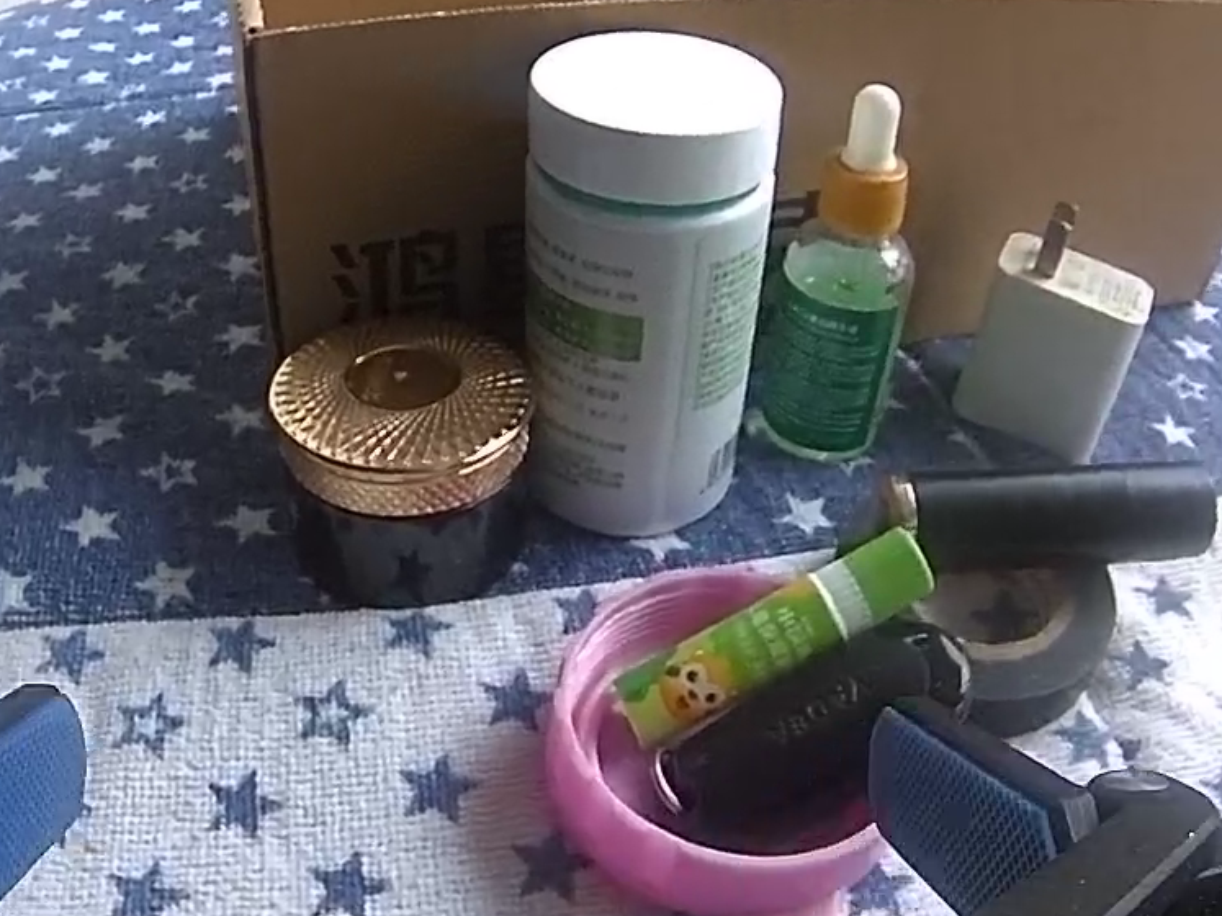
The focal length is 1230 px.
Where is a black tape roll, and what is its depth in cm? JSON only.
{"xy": [1041, 625], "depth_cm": 23.9}
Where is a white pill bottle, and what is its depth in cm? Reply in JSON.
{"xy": [650, 131], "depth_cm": 21.9}
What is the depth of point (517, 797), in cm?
22.6
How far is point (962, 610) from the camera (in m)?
0.243
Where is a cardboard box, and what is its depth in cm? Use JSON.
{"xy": [1067, 49], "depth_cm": 28.4}
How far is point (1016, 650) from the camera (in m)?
0.232
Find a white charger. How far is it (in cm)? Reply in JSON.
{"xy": [1059, 337], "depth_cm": 28.7}
